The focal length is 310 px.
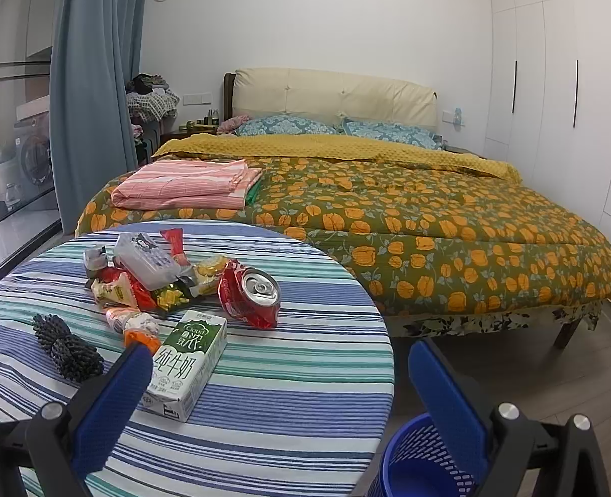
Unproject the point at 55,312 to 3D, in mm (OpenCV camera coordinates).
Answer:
(-360, 91, 334)

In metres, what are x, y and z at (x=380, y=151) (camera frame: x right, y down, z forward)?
(0.344, -0.434, 1.324)

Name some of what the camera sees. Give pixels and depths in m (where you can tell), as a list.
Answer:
- blue mesh bin (417, 485)
- floral quilt (430, 214): 0.744 m
- crushed red can (251, 296): 0.341 m
- striped cloth (279, 430): 0.242 m
- orange-and-white wrapper (133, 325): 0.301 m
- clear plastic box (148, 269)

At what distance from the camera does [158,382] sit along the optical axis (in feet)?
0.753

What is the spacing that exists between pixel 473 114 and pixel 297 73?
164.3 centimetres

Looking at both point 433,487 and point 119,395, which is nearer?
point 119,395

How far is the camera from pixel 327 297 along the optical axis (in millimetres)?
438

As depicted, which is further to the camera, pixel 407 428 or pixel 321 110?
pixel 321 110

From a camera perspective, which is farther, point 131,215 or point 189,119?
point 189,119

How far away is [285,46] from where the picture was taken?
7.002 feet

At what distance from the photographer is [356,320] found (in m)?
0.395

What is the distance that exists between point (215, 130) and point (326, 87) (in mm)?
954

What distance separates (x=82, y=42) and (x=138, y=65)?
0.983 metres

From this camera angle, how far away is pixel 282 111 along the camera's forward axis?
2204 mm

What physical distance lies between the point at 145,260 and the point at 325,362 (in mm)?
258

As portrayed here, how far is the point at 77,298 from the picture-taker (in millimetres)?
370

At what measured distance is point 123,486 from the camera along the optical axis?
161 mm

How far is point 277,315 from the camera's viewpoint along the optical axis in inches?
14.81
